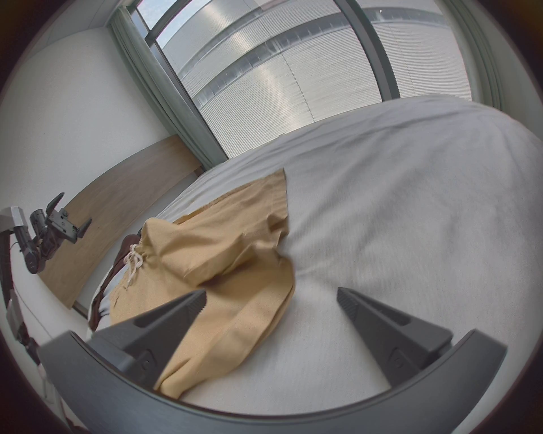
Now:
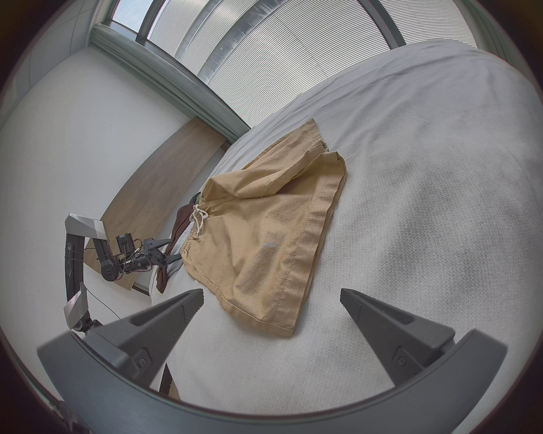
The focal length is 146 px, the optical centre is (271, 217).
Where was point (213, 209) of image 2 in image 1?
[148, 259]
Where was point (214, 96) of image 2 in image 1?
[199, 118]
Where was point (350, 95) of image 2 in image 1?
[335, 145]
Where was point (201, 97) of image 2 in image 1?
[186, 115]
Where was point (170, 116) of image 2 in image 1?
[150, 127]
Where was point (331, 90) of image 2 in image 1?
[314, 135]
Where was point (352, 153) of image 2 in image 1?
[323, 257]
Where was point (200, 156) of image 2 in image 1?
[169, 177]
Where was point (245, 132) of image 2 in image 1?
[221, 162]
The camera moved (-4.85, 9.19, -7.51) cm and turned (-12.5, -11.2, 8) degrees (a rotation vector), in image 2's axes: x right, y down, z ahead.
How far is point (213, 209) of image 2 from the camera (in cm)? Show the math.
In image 1: (148, 259)
Lens distortion: too large to triangulate
Depth ≈ 42.9 cm
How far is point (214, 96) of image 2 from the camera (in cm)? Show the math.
In image 1: (199, 118)
Lens distortion: too large to triangulate
Depth ≈ 103.7 cm
